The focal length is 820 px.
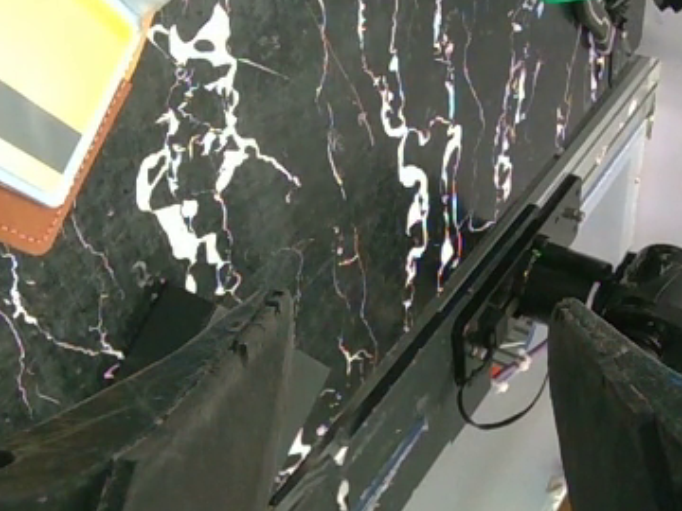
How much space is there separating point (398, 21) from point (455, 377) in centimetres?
29.6

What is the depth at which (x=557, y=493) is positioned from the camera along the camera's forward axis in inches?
40.16

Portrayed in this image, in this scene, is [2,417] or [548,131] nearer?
[2,417]

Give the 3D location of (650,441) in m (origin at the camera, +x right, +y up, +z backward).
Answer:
(0.031, -0.019, -0.081)

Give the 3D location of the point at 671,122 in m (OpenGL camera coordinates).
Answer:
(0.338, 0.136, -0.798)

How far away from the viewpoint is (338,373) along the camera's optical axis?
44.2cm

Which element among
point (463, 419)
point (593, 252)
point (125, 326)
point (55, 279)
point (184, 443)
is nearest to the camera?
point (184, 443)

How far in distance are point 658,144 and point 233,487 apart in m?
0.808

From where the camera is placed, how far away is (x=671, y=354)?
0.530 m

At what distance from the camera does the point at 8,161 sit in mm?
223

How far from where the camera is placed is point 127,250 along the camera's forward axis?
288 millimetres

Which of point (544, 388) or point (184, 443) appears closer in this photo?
point (184, 443)

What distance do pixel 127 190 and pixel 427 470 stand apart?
1.283ft

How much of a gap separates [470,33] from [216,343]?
36.1cm

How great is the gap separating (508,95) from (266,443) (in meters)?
0.414

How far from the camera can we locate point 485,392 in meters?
0.656

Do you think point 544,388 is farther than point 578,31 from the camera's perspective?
Yes

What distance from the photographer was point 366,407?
485 mm

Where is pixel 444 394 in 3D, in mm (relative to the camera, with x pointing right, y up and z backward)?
(75, -98, -583)

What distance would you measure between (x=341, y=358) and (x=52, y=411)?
18.2 cm

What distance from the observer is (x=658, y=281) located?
54.9 cm

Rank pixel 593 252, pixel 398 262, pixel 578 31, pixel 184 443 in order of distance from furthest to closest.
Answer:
pixel 593 252, pixel 578 31, pixel 398 262, pixel 184 443

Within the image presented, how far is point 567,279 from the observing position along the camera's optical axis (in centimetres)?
59.8
